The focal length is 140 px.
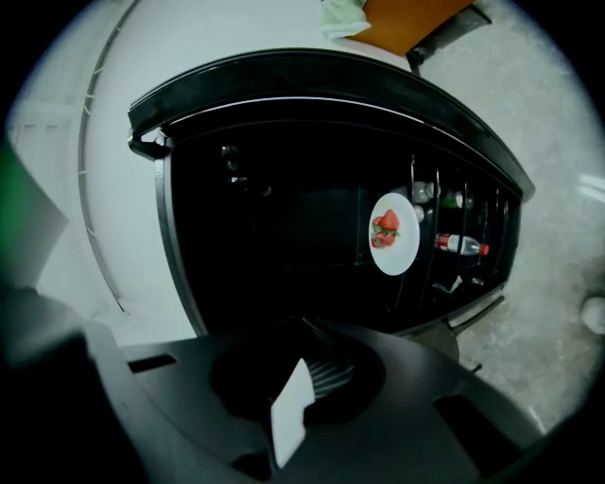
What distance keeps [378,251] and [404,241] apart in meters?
0.07

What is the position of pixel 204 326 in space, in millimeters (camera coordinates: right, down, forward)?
(-160, 137, 185)

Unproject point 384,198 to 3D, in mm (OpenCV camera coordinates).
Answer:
(159, -87, 257)

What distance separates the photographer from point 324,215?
45.7cm

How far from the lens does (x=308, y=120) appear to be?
0.13 m

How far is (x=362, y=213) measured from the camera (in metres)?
0.45

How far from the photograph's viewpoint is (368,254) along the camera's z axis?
495mm

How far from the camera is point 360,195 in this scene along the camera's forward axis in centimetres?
43.5

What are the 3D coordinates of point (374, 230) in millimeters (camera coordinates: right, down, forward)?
(140, -23, 265)

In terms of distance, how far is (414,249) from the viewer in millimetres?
190

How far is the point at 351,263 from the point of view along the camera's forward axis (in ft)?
1.64

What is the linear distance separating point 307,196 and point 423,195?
0.35 metres

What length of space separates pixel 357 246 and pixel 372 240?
0.698 feet

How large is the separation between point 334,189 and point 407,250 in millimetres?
300

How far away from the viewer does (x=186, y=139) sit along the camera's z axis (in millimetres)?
123

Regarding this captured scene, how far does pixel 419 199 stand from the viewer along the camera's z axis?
0.34 meters

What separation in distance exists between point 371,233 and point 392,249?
5.6 cm
